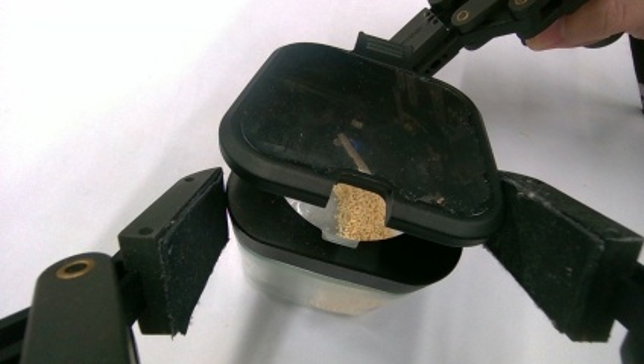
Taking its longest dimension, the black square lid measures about 7 cm.
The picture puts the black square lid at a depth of 8 cm.
